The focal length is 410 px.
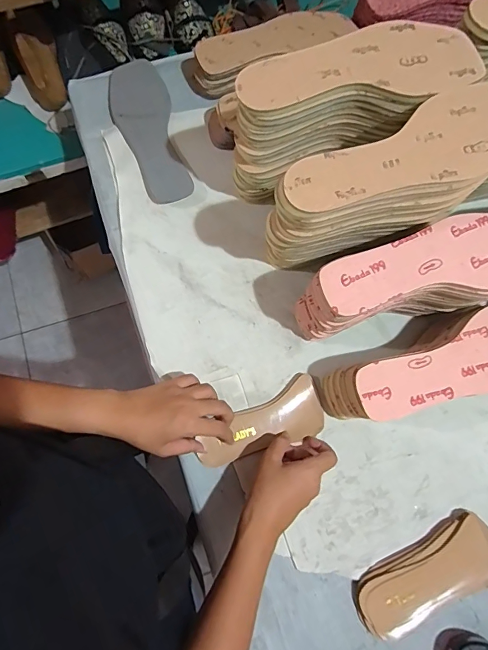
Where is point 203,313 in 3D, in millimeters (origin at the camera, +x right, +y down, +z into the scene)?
(-53, -16, 527)

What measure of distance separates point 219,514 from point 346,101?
45.9 centimetres

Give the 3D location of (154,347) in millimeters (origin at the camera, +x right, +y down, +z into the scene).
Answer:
(-112, 28, 508)

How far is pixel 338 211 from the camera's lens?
0.37m

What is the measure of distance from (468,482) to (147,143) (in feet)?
1.96

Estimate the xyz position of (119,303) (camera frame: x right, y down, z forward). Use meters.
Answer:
(-0.399, -0.069, 1.297)

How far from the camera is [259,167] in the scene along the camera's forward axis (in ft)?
1.54

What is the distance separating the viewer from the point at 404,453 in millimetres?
509

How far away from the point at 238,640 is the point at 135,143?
1.903 ft

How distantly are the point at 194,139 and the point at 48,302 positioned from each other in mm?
905

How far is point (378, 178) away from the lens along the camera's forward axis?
14.03 inches

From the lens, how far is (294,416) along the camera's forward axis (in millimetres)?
507

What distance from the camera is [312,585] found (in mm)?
465

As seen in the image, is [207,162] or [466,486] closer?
[466,486]

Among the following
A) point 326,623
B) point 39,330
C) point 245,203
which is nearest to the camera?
point 326,623

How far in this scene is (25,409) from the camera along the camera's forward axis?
376 mm

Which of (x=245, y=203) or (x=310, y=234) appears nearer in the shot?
(x=310, y=234)

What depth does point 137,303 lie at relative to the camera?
0.53 m

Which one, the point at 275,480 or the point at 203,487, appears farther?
the point at 203,487

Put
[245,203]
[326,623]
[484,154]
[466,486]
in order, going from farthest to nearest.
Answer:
[245,203] → [466,486] → [326,623] → [484,154]

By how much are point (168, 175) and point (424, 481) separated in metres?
0.51

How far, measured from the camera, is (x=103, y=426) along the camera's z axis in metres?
0.40

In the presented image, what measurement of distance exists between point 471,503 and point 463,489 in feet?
0.05
